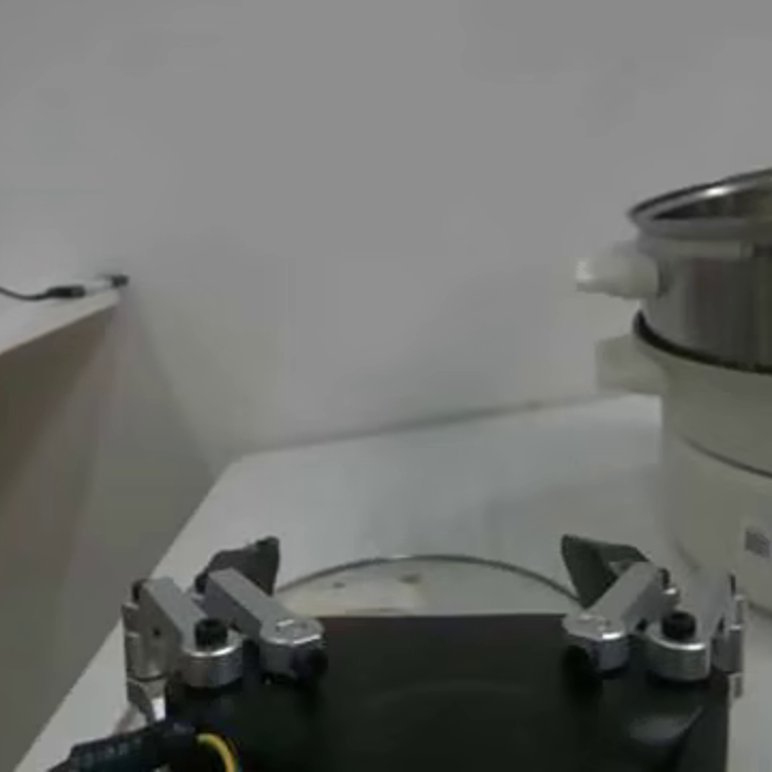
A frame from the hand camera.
Does the handle at x=620, y=275 fit in 9 cm of space side to side? Answer yes or no.

yes

